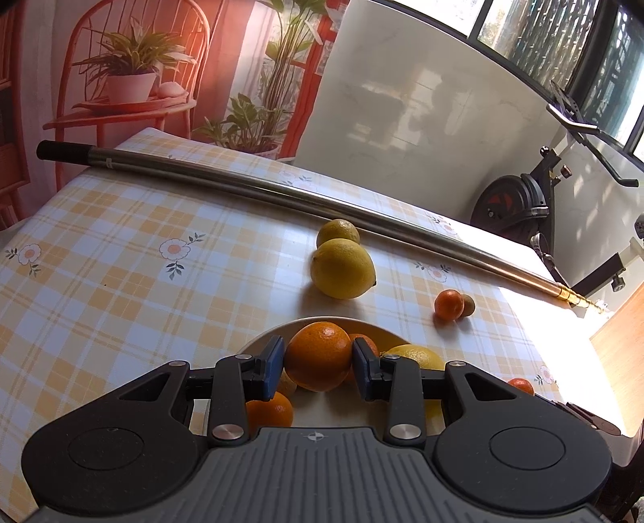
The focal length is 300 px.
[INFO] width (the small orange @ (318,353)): 0.03 m
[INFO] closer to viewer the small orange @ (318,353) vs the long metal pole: the small orange
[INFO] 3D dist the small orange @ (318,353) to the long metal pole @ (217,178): 0.29 m
